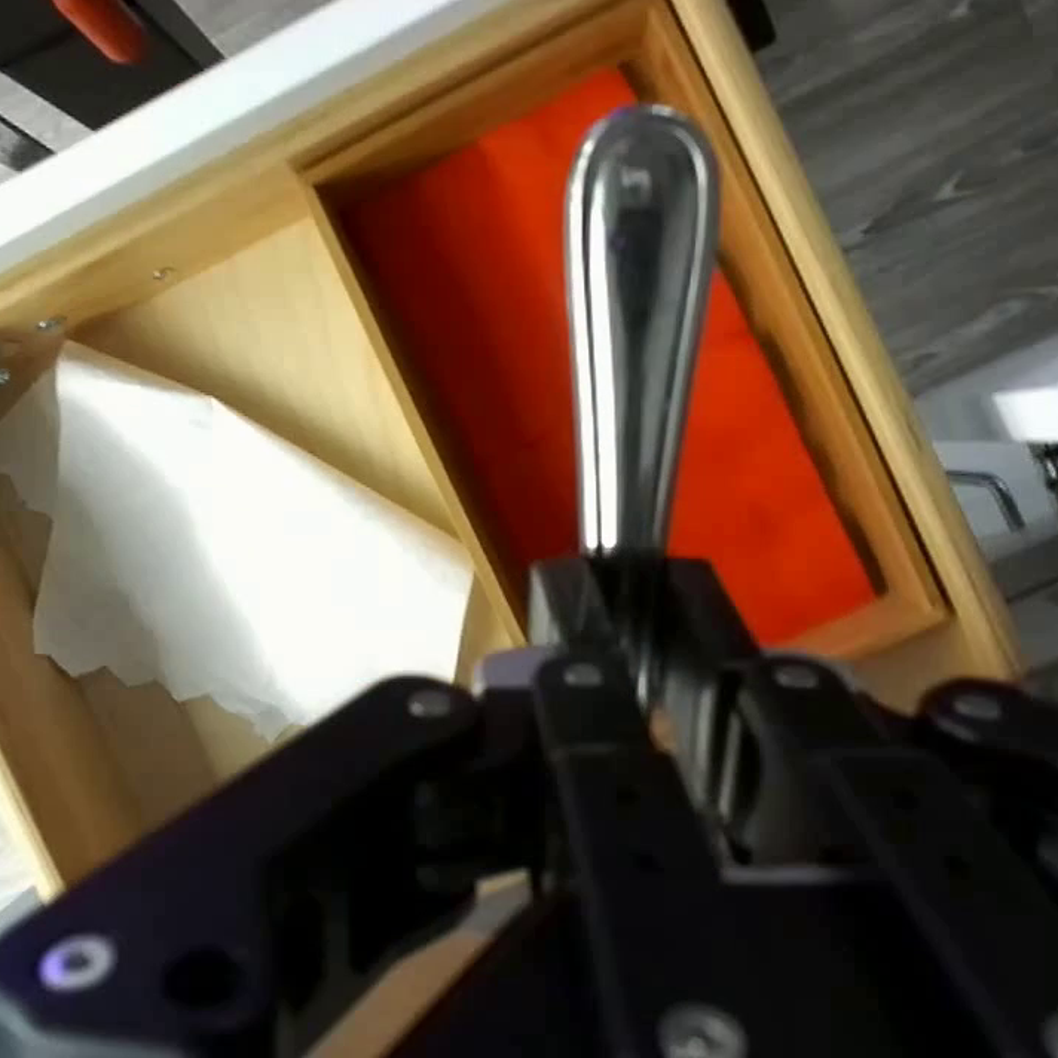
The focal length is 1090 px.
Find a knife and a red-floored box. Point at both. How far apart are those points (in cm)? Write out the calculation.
Knife: pixel (642, 324), depth ≈ 15.6 cm
Red-floored box: pixel (464, 286), depth ≈ 46.6 cm
Offset across the image ≈ 7.6 cm
Depth offset = 46.6 - 15.6 = 31.0 cm
Distance = sqrt(offset across the image^2 + depth offset^2) = sqrt(7.6^2 + 31.0^2) = 31.9 cm
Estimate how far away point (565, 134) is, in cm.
45.3
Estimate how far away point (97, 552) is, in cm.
50.0
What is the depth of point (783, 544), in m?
0.451
